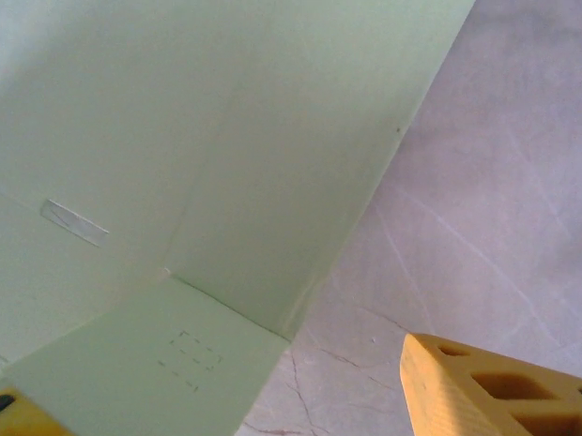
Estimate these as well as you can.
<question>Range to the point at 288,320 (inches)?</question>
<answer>Its depth is about 4.0 inches.</answer>
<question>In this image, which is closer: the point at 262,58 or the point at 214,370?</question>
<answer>The point at 214,370 sits closer.</answer>
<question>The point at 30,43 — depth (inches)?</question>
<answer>3.9 inches or so.</answer>
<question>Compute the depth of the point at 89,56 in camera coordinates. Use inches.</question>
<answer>3.9 inches or so.</answer>
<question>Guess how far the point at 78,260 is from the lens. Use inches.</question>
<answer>It's 4.2 inches away.</answer>
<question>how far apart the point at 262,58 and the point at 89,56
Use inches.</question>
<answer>I'd say 1.9 inches.</answer>
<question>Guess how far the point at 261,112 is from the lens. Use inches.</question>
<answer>3.8 inches.</answer>
